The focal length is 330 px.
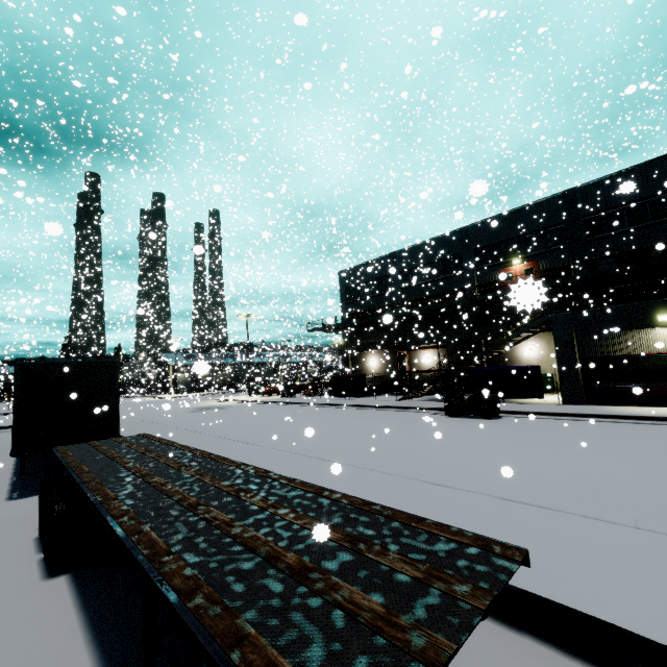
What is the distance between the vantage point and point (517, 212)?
2762 cm

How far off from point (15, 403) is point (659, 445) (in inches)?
757

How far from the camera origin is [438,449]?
36.9 ft

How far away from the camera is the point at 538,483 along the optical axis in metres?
7.72

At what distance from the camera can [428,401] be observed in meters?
23.3

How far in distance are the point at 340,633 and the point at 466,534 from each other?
148cm

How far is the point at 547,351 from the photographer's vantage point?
84.5 ft

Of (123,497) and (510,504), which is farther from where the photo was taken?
(510,504)

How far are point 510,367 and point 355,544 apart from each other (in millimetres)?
20254

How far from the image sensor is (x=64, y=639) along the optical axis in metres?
4.12

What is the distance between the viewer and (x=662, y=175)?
21.5 meters

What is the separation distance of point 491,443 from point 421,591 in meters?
10.9

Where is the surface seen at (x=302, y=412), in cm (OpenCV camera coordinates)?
(-223, 570, 2414)

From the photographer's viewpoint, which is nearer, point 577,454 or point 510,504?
point 510,504

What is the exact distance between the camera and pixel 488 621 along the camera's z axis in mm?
3963

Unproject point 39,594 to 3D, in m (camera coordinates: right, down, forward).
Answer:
(-4.46, 3.95, 5.05)

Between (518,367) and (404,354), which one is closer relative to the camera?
(518,367)

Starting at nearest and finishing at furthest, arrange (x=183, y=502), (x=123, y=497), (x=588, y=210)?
(x=183, y=502) → (x=123, y=497) → (x=588, y=210)

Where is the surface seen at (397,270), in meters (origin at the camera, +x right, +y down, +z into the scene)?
(6.87, -6.76, 35.75)

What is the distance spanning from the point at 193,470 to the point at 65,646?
2295 millimetres

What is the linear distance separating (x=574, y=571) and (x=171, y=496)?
5078 mm

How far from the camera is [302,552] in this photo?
278 centimetres

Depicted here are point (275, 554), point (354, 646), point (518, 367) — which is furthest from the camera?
point (518, 367)
